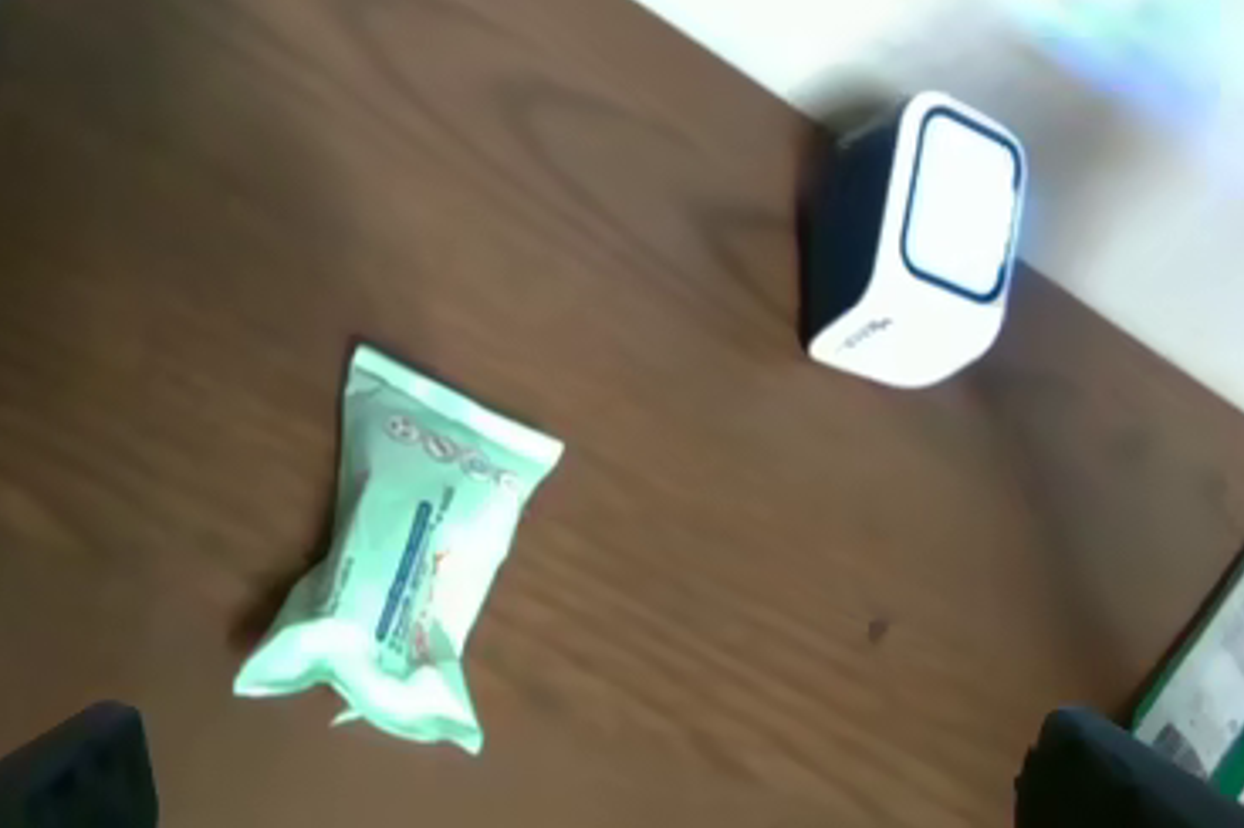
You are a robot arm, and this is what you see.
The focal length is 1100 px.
If this photo were mirrored by mistake, on which side of the white barcode scanner would the packet located at (447, 464) appear, right or left? -> right
Cropping in from just one edge, from which edge, top or bottom, would the packet located at (447, 464) survive longer than the white barcode scanner? -> top
A curtain is raised over the photo from its bottom edge. Which of the white barcode scanner or the packet located at (447, 464) gets covered first? -> the packet
Would sliding the white barcode scanner a little leftward in the image bring it nearer to the packet located at (447, 464)? -> yes
